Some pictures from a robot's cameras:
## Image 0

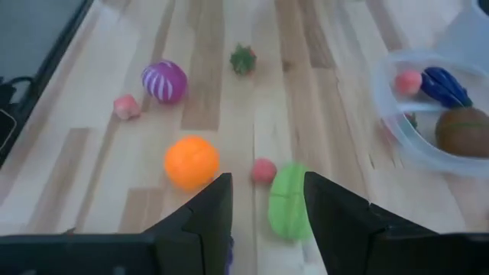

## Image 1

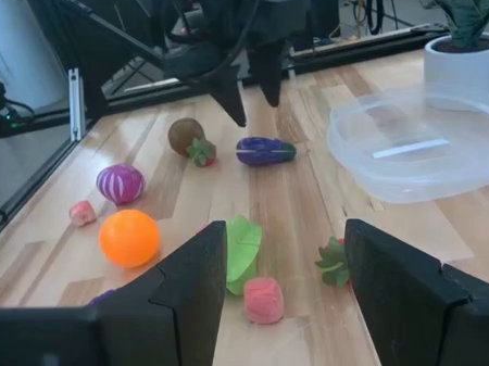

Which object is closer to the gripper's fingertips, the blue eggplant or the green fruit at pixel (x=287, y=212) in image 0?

green fruit

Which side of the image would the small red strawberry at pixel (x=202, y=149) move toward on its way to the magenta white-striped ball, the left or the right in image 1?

left

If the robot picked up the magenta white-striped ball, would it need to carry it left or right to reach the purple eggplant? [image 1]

right

